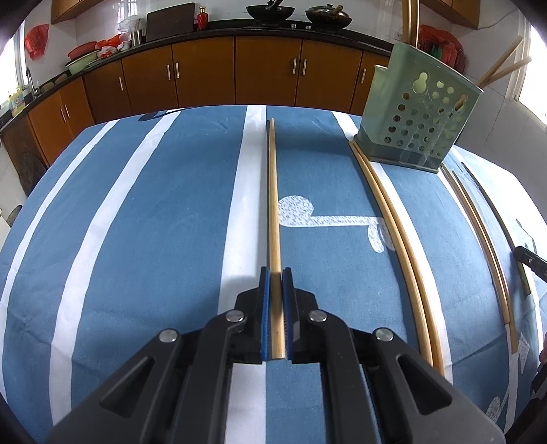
1. Tell me how far into the scene the spot at (209, 125) sits, measured from the camera. Answer in centimeters. Answer in JSON.
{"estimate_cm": 25.3}
2. Between the green perforated utensil holder at pixel (418, 124) and the blue cloth at pixel (154, 222), what's closest to the camera? Answer in JSON.
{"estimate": "blue cloth"}
3. For the spot at (408, 118) and the spot at (306, 337), which is farther from the camera? Answer in JSON.
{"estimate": "spot at (408, 118)"}
4. Is it the spot at (247, 62) or the spot at (243, 105) that's farther from the camera? Answer in JSON.
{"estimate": "spot at (247, 62)"}
5. Let me check the distance from the spot at (408, 197) to the green perforated utensil holder at pixel (418, 124). Answer in centimeters. Answer in JSON.
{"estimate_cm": 8.8}
6. The spot at (408, 197) is how far from the camera, in centimeters? Answer in JSON.
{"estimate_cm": 19.4}
7. Estimate the distance between the camera and the spot at (414, 102). Answer in centimeters. Answer in JSON.
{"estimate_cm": 16.3}
